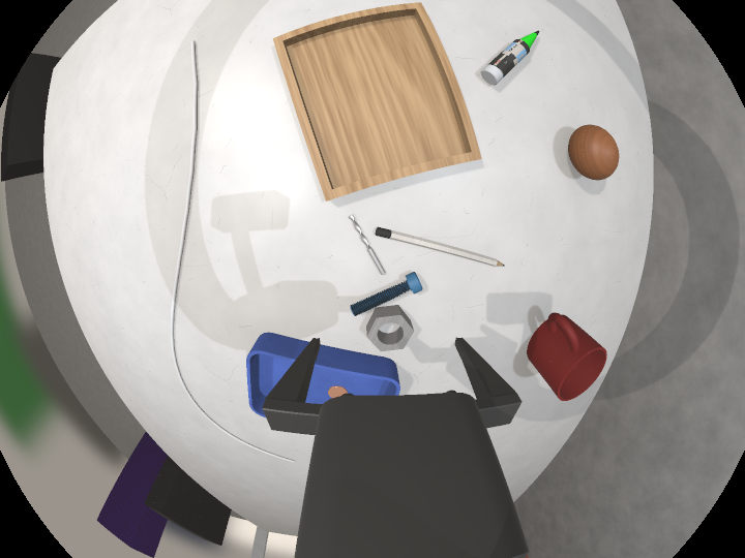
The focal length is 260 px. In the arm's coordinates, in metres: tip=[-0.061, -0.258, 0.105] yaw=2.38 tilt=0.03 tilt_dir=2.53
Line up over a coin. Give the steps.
Coin: at (336, 391)
Going straight down, the gripper lands at: (378, 274)
Offset right in the image ≈ -0.047 m
Offset up in the image ≈ -0.144 m
Image right, in the arm's axes = (cos(yaw), sin(yaw)) = (cos(2.38), sin(2.38)) = (-0.724, 0.690)
Image up, in the arm's axes = (-sin(yaw), cos(yaw)) = (-0.690, -0.724)
Move = offset right * image right + offset up * image up = -0.047 * (-0.724, 0.690) + (-0.144) * (-0.690, -0.724) = (0.133, 0.072) m
New position = tip + move = (-0.061, -0.258) + (0.133, 0.072) = (0.072, -0.186) m
Length of the move = sqrt(0.133^2 + 0.072^2) = 0.151 m
Lined up before moving (within 0.02 m)? 0.151 >= 0.02, so no
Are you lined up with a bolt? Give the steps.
Bolt: at (387, 295)
Going straight down, the gripper lands at: (378, 274)
Offset right in the image ≈ 0.007 m
Offset up in the image ≈ -0.015 m
Image right, in the arm's axes = (cos(yaw), sin(yaw)) = (cos(2.38), sin(2.38)) = (-0.724, 0.690)
Image up, in the arm's axes = (-sin(yaw), cos(yaw)) = (-0.690, -0.724)
Move = offset right * image right + offset up * image up = 0.007 * (-0.724, 0.690) + (-0.015) * (-0.690, -0.724) = (0.005, 0.016) m
New position = tip + move = (-0.061, -0.258) + (0.005, 0.016) = (-0.056, -0.242) m
Length of the move = sqrt(0.005^2 + 0.016^2) = 0.017 m
Lined up (within 0.02 m)? 0.017 < 0.02, so yes
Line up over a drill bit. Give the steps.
Drill bit: at (368, 247)
Going straight down, the gripper lands at: (378, 274)
Offset right in the image ≈ -0.010 m
Offset up in the image ≈ 0.026 m
Image right, in the arm's axes = (cos(yaw), sin(yaw)) = (cos(2.38), sin(2.38)) = (-0.724, 0.690)
Image up, in the arm's axes = (-sin(yaw), cos(yaw)) = (-0.690, -0.724)
Move = offset right * image right + offset up * image up = -0.010 * (-0.724, 0.690) + 0.026 * (-0.690, -0.724) = (-0.011, -0.026) m
New position = tip + move = (-0.061, -0.258) + (-0.011, -0.026) = (-0.072, -0.284) m
Length of the move = sqrt((-0.011)^2 + (-0.026)^2) = 0.028 m
Lined up before moving (within 0.02 m)? 0.028 >= 0.02, so no
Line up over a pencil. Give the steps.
Pencil: at (437, 246)
Going straight down, the gripper lands at: (378, 274)
Offset right in the image ≈ 0.050 m
Offset up in the image ≈ 0.029 m
Image right, in the arm's axes = (cos(yaw), sin(yaw)) = (cos(2.38), sin(2.38)) = (-0.724, 0.690)
Image up, in the arm's axes = (-sin(yaw), cos(yaw)) = (-0.690, -0.724)
Move = offset right * image right + offset up * image up = 0.050 * (-0.724, 0.690) + 0.029 * (-0.690, -0.724) = (-0.056, 0.014) m
New position = tip + move = (-0.061, -0.258) + (-0.056, 0.014) = (-0.117, -0.244) m
Length of the move = sqrt((-0.056)^2 + 0.014^2) = 0.058 m
Lined up before moving (within 0.02 m)? 0.058 >= 0.02, so no
